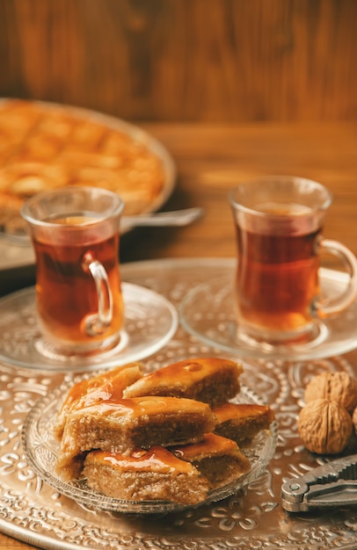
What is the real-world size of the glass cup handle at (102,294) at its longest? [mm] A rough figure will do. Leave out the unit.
53

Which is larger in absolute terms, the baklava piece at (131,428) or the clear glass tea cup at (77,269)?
clear glass tea cup

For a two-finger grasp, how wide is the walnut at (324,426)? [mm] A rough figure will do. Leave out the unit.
33

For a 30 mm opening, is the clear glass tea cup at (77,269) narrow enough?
No

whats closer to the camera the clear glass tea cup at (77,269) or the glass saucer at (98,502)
glass saucer

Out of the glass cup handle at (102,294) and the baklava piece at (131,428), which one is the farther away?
glass cup handle

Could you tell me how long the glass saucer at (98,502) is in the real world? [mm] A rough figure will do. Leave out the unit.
133

